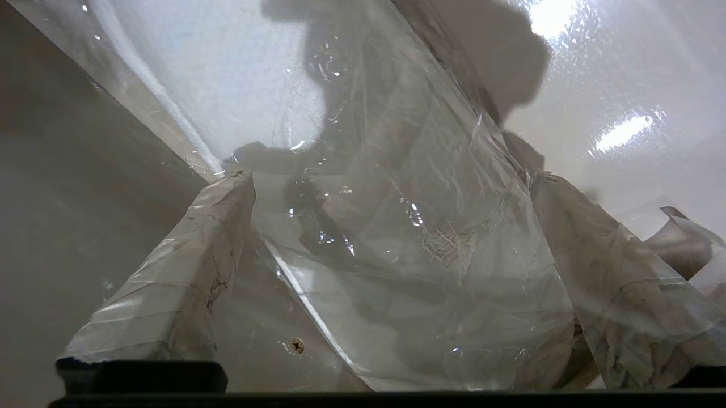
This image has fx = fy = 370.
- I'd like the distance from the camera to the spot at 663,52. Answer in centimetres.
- 12.7 cm.
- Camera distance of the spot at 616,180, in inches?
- 5.8 in.
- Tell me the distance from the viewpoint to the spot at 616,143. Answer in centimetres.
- 14.4 cm.
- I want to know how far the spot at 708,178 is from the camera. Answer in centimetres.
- 14.1 cm.
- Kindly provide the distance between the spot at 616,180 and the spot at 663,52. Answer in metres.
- 0.048 m.
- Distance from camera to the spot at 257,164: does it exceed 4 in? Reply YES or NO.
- YES.
